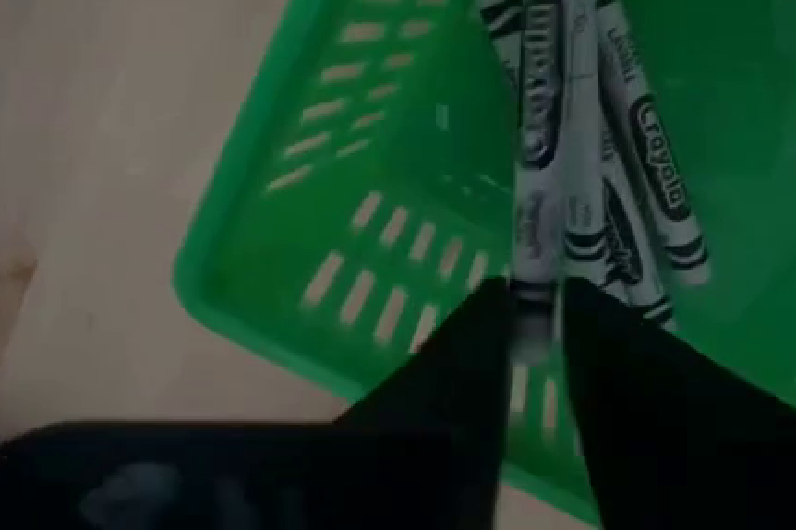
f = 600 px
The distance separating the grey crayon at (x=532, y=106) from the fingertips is 0.037 metres.
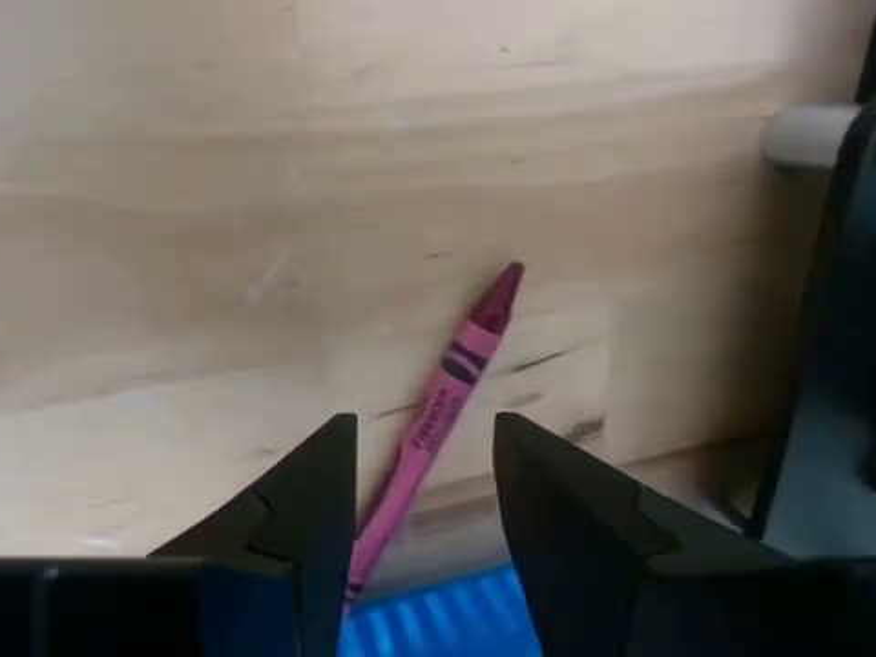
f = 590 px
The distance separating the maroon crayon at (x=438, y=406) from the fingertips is 0.019 metres.
